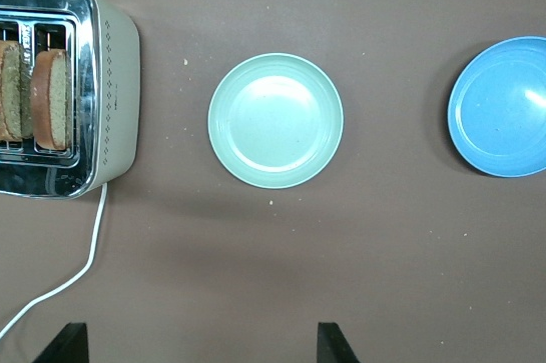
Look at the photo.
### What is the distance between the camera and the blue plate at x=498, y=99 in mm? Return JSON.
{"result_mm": 564}

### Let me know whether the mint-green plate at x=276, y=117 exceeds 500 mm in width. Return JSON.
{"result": false}

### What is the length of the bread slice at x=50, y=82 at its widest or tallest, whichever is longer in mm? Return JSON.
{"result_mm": 101}

